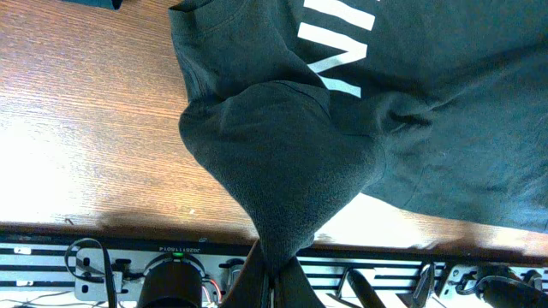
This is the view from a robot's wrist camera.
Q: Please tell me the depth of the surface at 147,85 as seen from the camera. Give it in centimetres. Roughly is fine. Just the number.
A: 27
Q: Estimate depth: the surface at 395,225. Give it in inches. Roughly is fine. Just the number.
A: 16
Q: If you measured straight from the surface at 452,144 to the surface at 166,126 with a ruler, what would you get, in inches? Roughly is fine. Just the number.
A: 14
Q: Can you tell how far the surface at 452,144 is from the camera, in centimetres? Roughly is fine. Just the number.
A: 37
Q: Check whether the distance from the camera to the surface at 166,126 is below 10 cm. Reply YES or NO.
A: NO
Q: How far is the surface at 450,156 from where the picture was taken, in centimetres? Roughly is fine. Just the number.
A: 38
